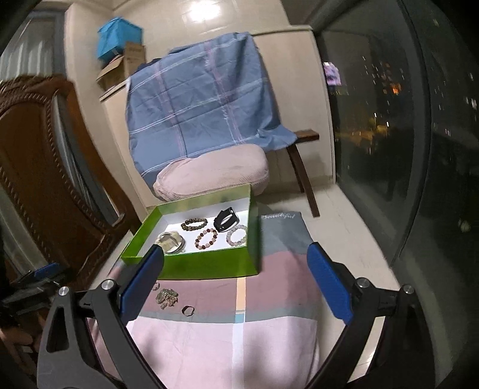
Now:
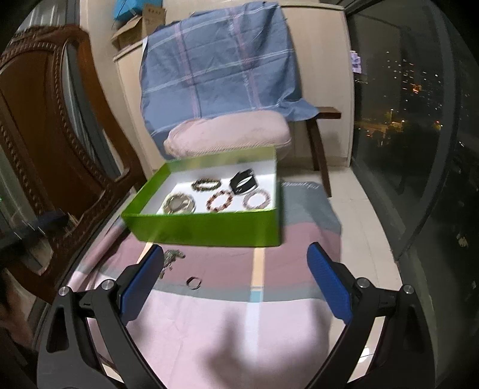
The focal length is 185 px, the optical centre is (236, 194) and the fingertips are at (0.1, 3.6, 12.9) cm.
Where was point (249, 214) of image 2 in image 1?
[231, 250]
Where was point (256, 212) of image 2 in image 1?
[237, 247]
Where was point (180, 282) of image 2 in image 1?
[177, 310]
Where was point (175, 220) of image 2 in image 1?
[169, 259]
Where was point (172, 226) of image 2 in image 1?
[167, 265]
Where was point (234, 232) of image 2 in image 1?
[218, 266]
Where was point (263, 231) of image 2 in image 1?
[243, 263]
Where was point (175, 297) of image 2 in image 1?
[174, 323]
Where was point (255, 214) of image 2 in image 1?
[236, 249]
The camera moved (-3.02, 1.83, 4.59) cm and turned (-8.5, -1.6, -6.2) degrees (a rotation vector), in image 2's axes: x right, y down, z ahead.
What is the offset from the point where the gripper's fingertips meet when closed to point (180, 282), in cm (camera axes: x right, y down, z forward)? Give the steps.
Same point in image 1: (177, 310)
Lens distortion: too large to triangulate
Depth: about 24.1 cm
Right of the camera: about -8.2 cm
Down from the camera: about 12.8 cm
From the fingertips = (right, down, depth) - fingertips = (-8.2, 12.8, 24.1) - (0.1, 3.6, 12.9) = (-8.3, 9.2, 11.2) cm
If I closed now, would that point be between the fingertips? no
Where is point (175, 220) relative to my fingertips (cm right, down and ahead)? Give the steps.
Same point in image 1: (169, 259)
Lens distortion: small
Without the rotation = (169, 259) rotated by (8.5, 1.6, 6.2) degrees = (172, 222)
Disparity in x = 172 - 175 = -3 px, too small to triangulate
Depth: about 25.9 cm
Right of the camera: about -9.0 cm
Down from the camera: about 3.8 cm
From the fingertips = (right, down, depth) - fingertips = (-9.0, 3.8, 25.9) - (0.1, 3.6, 12.9) = (-9.1, 0.2, 13.0) cm
If I closed now, would that point be between the fingertips? no
